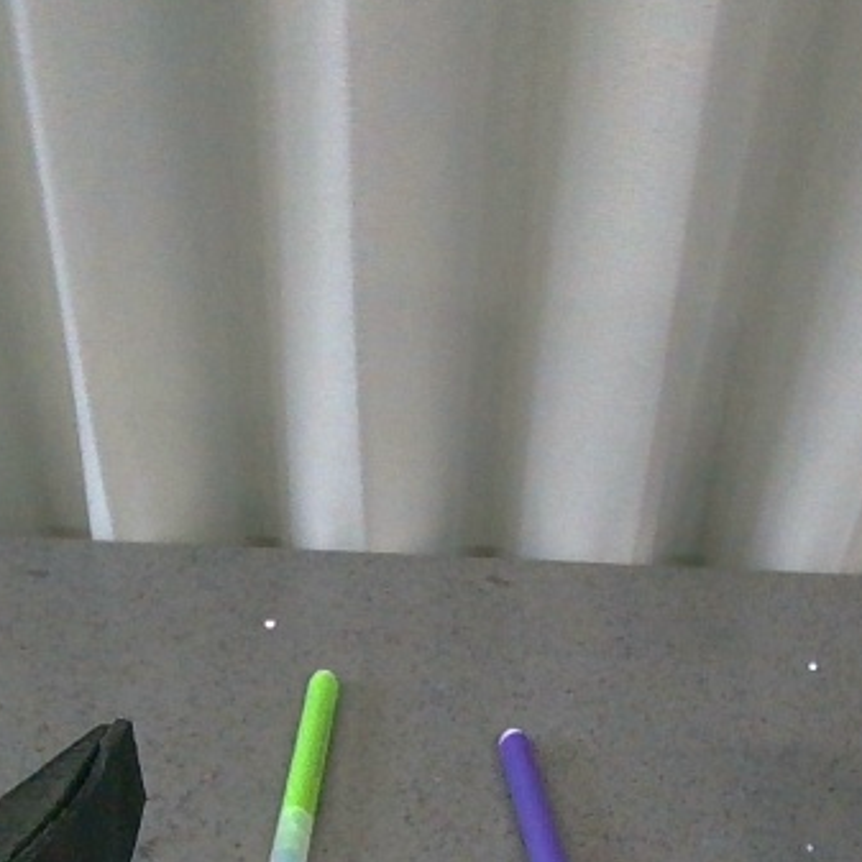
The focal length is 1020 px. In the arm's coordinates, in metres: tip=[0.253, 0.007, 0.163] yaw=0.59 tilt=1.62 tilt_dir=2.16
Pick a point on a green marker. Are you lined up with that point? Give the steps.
Green marker: at (287, 858)
Spot straight below the gripper: below the image
Gap right in the image: about -0.069 m
Gap up in the image: about 0.247 m
Image right, in the arm's axes = (cos(yaw), sin(yaw)) = (cos(0.59), sin(0.59)) = (0.831, 0.556)
Image up, in the arm's axes = (-sin(yaw), cos(yaw)) = (-0.556, 0.831)
Move = gap right * image right + gap up * image up = -0.069 * (0.831, 0.556) + 0.247 * (-0.556, 0.831) = (-0.195, 0.167) m
Target = tip + move = (0.253, 0.007) + (-0.195, 0.167) = (0.058, 0.174) m
Distance to move = sqrt((-0.195)^2 + 0.167^2) = 0.257 m
Lined up (within 0.02 m)? 0.257 >= 0.02, so no
